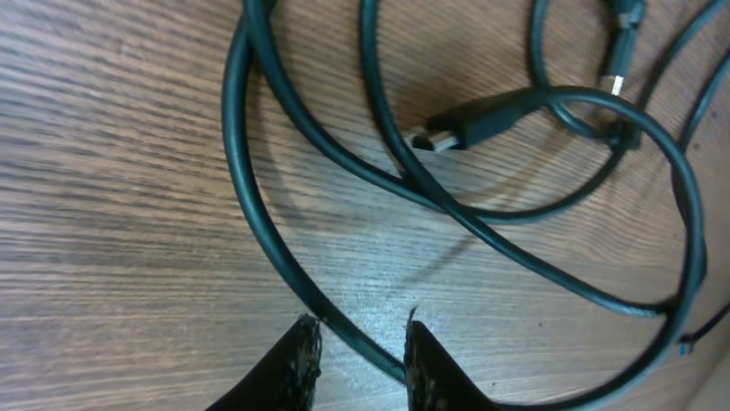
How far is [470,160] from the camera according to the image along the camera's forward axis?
147 mm

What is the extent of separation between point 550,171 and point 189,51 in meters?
0.16

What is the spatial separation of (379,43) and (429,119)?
0.03m

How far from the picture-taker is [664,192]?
9.38 inches

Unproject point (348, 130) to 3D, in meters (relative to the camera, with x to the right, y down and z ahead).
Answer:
(-0.006, -0.024, 0.118)

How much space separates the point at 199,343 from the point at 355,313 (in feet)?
0.19

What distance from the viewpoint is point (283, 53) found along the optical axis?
0.327 feet

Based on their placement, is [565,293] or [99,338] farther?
[565,293]

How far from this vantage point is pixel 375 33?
107 mm

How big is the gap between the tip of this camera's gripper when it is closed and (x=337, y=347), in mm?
64

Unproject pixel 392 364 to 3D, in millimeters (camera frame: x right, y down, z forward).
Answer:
(10, 58, 134)

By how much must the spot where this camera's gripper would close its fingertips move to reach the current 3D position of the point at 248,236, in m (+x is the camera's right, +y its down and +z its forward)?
(-0.036, -0.024, 0.021)

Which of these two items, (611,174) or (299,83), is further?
(611,174)

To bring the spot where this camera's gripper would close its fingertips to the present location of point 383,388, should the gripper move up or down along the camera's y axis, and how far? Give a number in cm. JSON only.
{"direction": "down", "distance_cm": 5.5}

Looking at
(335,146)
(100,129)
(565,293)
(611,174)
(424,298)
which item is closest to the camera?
(100,129)

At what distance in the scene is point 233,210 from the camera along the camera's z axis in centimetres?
11.0

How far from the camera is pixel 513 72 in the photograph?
14.0cm

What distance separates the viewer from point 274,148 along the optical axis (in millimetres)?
109

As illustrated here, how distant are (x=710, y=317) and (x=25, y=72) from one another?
1.930ft

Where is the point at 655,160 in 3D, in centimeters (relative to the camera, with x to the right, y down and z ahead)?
(17.1, -2.7, 21.6)

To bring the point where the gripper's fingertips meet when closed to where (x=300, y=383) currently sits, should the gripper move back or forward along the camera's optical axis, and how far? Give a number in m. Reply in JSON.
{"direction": "back", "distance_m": 0.019}

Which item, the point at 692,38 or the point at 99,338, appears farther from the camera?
the point at 692,38

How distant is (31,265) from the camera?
0.301 feet

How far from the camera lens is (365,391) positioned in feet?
0.57

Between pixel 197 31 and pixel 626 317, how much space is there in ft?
1.15

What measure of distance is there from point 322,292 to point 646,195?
8.60 inches

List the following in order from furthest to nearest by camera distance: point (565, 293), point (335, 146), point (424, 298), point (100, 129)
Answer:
point (565, 293), point (424, 298), point (335, 146), point (100, 129)
